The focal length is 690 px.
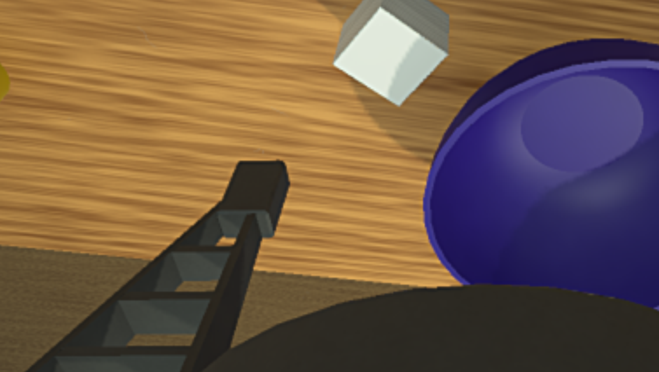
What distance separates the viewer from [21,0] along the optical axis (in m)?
0.329

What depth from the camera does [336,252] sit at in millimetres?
413

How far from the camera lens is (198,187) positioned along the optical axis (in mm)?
392

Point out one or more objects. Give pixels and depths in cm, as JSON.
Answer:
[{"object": "bowl", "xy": [593, 172], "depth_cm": 34.0}, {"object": "cube", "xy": [394, 39], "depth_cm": 27.3}]

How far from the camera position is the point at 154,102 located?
35.7cm
